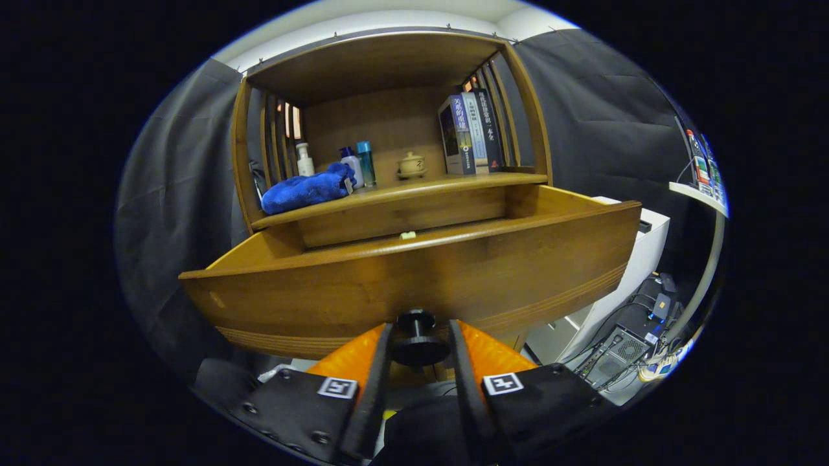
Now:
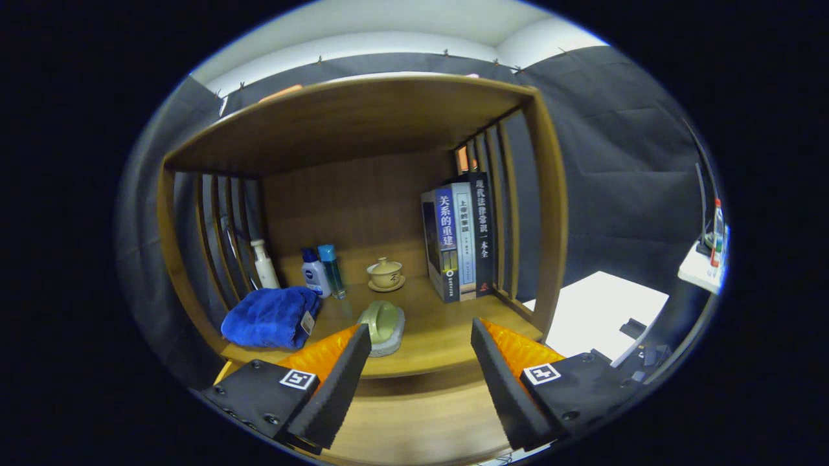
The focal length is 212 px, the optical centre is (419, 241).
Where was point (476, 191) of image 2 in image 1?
[480, 98]
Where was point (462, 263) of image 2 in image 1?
[475, 142]
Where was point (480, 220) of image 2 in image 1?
[485, 115]
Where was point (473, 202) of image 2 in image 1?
[478, 103]
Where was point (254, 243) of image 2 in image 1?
[299, 145]
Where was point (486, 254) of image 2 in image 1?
[492, 138]
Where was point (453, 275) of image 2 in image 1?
[468, 150]
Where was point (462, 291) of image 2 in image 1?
[477, 164]
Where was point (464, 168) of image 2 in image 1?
[469, 89]
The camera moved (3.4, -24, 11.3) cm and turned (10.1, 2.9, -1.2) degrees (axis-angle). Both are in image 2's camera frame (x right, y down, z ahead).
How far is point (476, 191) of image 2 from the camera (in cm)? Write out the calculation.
Same point in image 1: (480, 98)
Lens distortion: too large to triangulate
Depth ~ 37.4 cm
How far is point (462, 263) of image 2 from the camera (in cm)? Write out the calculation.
Same point in image 1: (475, 142)
Lens distortion: too large to triangulate
Depth ~ 40.0 cm
